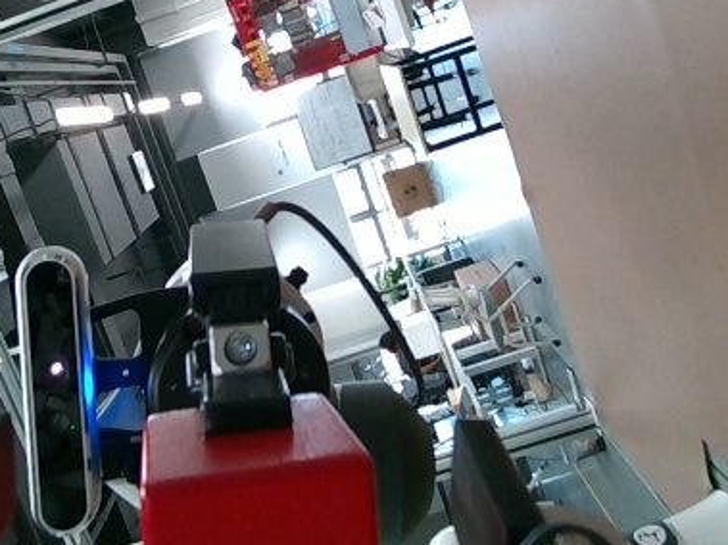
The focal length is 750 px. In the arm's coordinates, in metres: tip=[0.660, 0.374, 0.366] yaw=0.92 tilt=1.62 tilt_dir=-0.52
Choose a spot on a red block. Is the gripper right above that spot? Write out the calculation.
Red block: at (260, 521)
Where the gripper would land: (308, 412)
Error right in the picture ≈ -0.002 m
Error up in the picture ≈ 0.032 m (measured in the arm's xy plane; from this camera angle, the point appears below the landing spot)
Picture right, in the arm's axes = (cos(yaw), sin(yaw)) = (cos(0.92), sin(0.92)) = (0.606, 0.796)
Picture up, in the arm's axes = (-sin(yaw), cos(yaw)) = (-0.796, 0.606)
Move = error right × picture right + error up × picture up = -0.002 × (0.606, 0.796) + 0.032 × (-0.796, 0.606) = (-0.027, 0.018) m
Goal = tip + move = (0.660, 0.374) + (-0.027, 0.018) = (0.633, 0.392) m
Distance to move = √((-0.027)² + 0.018²) = 0.032 m
Lined up (within 0.02 m)? 0.032 ≥ 0.02, so no
